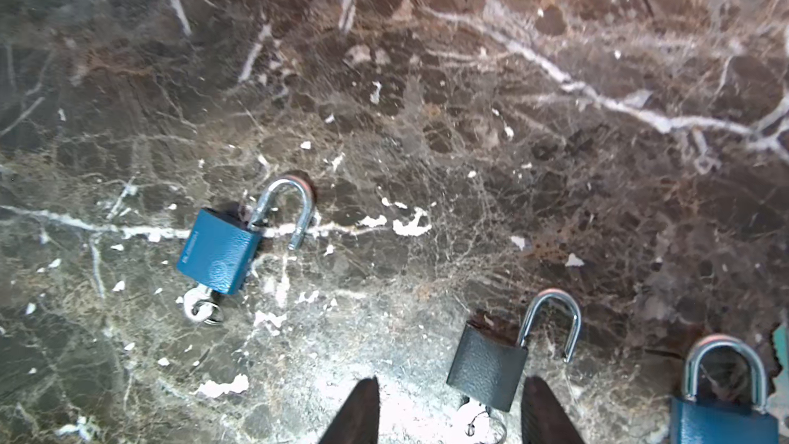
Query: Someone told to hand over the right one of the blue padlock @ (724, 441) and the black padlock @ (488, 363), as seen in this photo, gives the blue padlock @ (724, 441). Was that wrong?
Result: no
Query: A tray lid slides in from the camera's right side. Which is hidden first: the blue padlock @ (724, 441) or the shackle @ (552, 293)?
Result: the blue padlock
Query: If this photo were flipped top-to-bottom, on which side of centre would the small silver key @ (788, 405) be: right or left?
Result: right
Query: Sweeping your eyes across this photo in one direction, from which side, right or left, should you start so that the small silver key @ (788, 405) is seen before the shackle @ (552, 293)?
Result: right
